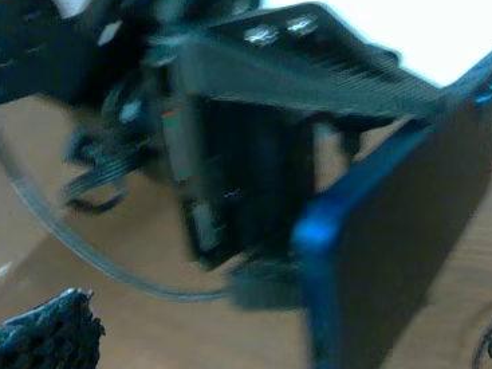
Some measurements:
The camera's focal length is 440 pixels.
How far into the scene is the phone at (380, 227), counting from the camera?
Roughly 11.1 centimetres.

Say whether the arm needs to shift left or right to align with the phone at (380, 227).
Confirmed: right.

